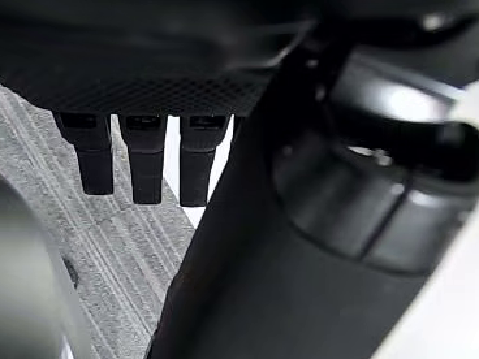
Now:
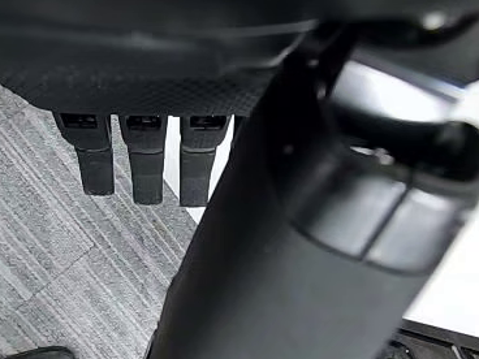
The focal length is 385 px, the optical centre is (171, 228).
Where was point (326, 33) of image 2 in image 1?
on the gripper
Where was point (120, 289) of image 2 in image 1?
out of view
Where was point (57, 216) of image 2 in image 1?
[127, 318]
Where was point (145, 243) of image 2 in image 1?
hidden
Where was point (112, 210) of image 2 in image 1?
hidden
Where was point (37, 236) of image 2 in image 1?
[105, 336]
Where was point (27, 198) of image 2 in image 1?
[102, 298]
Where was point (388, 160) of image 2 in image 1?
on the gripper
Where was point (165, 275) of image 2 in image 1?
out of view
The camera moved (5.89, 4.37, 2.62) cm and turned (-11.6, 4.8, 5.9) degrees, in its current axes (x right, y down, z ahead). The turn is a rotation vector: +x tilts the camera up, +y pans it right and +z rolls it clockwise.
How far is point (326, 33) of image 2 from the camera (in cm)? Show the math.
In image 1: it moves with the camera, so can't triangulate
Depth by eye ≈ 4.8 cm
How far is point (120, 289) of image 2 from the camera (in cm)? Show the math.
In image 1: out of view, so can't triangulate
Depth by eye ≈ 59.4 cm
